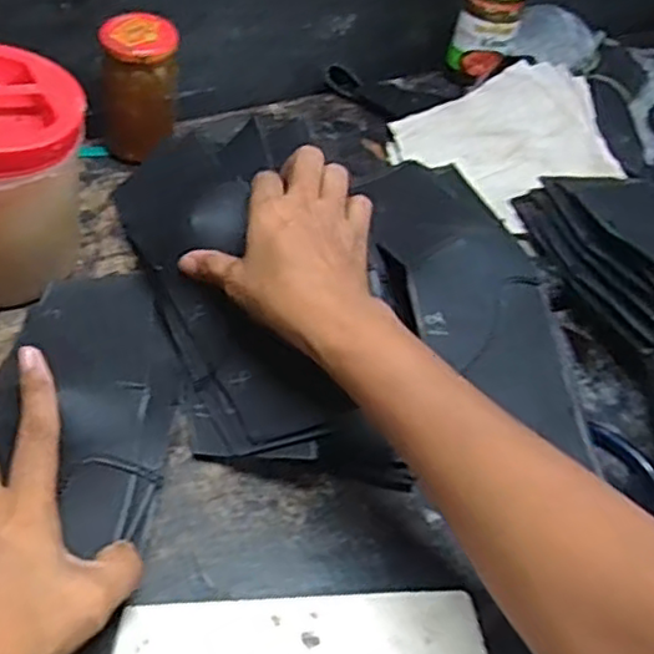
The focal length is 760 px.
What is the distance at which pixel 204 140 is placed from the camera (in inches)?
25.88

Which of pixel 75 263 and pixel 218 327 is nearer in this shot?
pixel 218 327

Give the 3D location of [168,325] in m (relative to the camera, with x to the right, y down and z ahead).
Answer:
(-0.105, -0.001, 0.496)

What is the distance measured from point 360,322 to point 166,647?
0.18 meters

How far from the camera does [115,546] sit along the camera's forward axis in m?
0.37

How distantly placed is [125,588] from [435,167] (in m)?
0.44

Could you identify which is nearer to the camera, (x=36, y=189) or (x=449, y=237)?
(x=36, y=189)

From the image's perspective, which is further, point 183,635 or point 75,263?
point 75,263

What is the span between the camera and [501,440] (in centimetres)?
36.1

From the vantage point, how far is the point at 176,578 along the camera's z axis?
0.41 m

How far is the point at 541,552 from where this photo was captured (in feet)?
1.13

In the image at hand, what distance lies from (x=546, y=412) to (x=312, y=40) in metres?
0.44

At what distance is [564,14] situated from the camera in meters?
0.83

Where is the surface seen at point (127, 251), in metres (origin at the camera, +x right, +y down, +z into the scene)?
(-0.152, -0.058, 0.562)

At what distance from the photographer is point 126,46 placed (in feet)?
1.82

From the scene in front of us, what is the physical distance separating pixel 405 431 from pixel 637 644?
12.1cm

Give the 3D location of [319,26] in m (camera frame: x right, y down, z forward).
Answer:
(-0.008, -0.297, 0.730)

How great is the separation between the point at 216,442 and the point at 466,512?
6.31 inches

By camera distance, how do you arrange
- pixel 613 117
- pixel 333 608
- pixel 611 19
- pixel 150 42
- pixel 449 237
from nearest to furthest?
pixel 333 608, pixel 449 237, pixel 150 42, pixel 613 117, pixel 611 19

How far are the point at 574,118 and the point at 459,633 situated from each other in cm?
47.5

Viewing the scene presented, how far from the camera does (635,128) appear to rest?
73.9 cm

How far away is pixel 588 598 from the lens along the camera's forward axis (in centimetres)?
33.3

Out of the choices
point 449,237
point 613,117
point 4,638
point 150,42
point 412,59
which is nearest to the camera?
point 4,638
